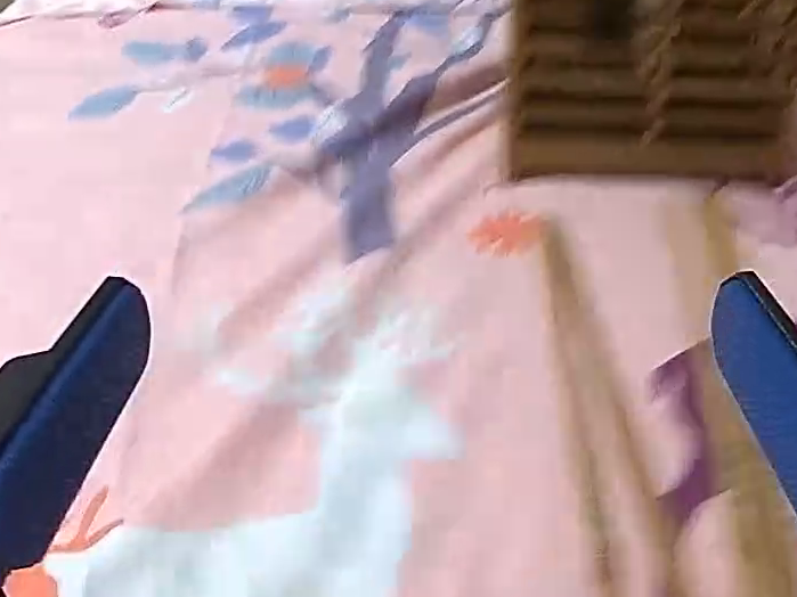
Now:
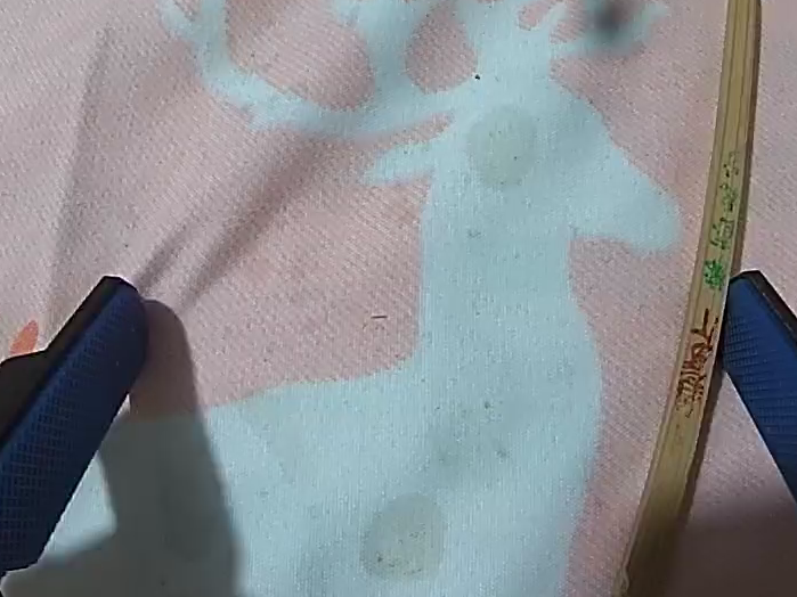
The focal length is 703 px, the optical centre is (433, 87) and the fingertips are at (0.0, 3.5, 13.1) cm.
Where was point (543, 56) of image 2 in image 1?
[392, 364]
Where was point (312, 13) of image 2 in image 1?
[265, 339]
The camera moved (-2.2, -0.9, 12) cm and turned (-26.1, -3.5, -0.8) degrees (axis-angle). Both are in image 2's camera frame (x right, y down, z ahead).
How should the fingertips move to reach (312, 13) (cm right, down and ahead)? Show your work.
Same point in image 1: (265, 339)
Lens distortion: too large to triangulate
Depth ≈ 14.2 cm
Right of the camera = (x - centre x) · depth / focal length = (312 - 433) · 14.2 / 703 = -2.4 cm
Down from the camera = (y - centre y) · depth / focal length = (13 - 87) · 14.2 / 703 = -1.5 cm
From the fingertips = (right, down, depth) - fingertips = (-2.4, -1.5, 14.2) - (0.0, 3.5, 13.1) = (-2.4, -5.0, 1.1) cm
Between the fingers? no
